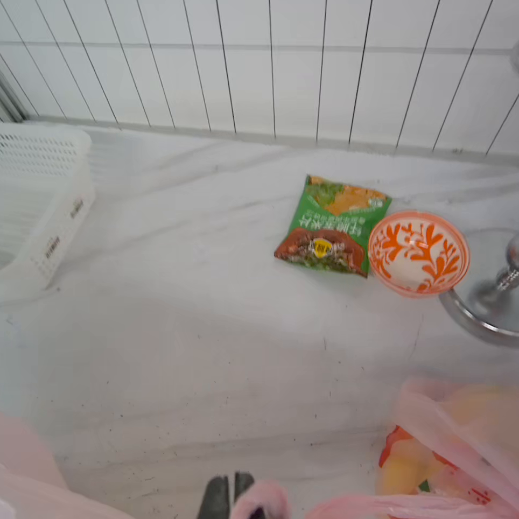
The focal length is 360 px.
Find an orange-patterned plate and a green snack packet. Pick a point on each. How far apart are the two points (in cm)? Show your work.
Orange-patterned plate: at (419, 253), depth ≈ 47.9 cm
Green snack packet: at (339, 212), depth ≈ 52.0 cm
Offset in the image plane ≈ 11.0 cm
Depth offset = 52.0 - 47.9 = 4.1 cm
Total distance = sqrt(offset in the image plane^2 + depth offset^2) = sqrt(11.0^2 + 4.1^2) = 11.7 cm
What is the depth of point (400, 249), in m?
0.486
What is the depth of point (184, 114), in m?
0.703
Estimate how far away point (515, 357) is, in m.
0.424
